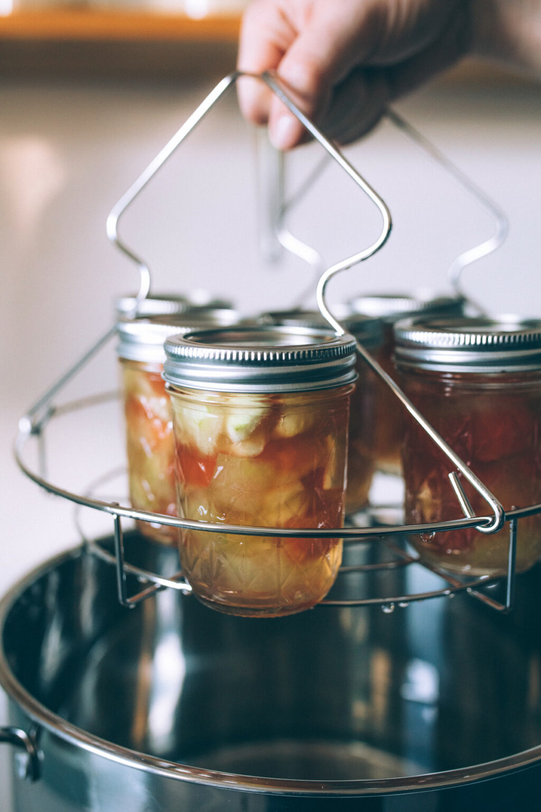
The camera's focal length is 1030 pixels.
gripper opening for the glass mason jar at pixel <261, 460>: 6.5 centimeters
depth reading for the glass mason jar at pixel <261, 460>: 39.0 centimeters
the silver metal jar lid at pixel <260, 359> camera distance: 38.0 centimeters
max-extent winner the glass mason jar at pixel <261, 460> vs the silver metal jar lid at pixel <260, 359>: the glass mason jar
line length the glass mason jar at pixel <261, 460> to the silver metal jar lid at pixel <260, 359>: 3.9 centimeters
